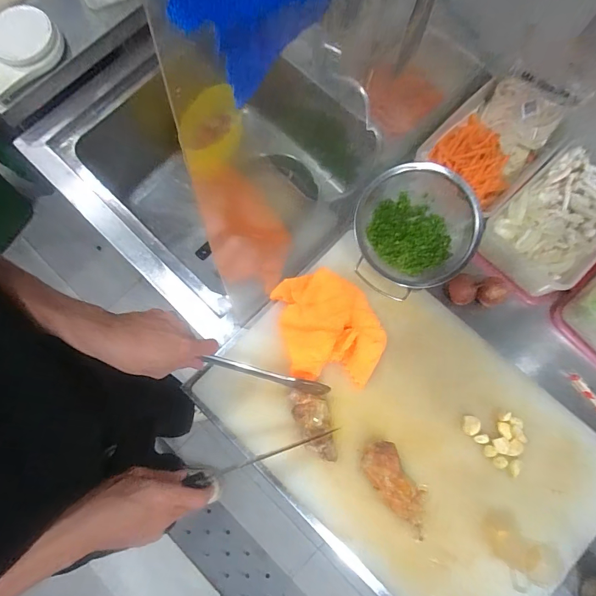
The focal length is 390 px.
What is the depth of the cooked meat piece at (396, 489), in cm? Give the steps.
Edge pixels: (365, 445), (422, 537)
Real span ≈ 16.2 cm
Span in pixels = sqrt((422 - 365)^2 + (537 - 445)^2) = 108 px
Depth = focal length * real span / span in pixels = 390 * 16.2 / 108 = 58.5 cm
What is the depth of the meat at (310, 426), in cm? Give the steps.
Edge pixels: (313, 395), (322, 459)
Real span ≈ 10.0 cm
Span in pixels = sqrt((322 - 313)^2 + (459 - 395)^2) = 65 px
Depth = focal length * real span / span in pixels = 390 * 10.0 / 65 = 60.0 cm
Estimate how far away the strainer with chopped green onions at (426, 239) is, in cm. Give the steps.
Edge pixels: (405, 163), (405, 298)
Real span ≈ 21.9 cm
Span in pixels = 298 - 163 = 135 px
Depth = focal length * real span / span in pixels = 390 * 21.9 / 135 = 63.3 cm
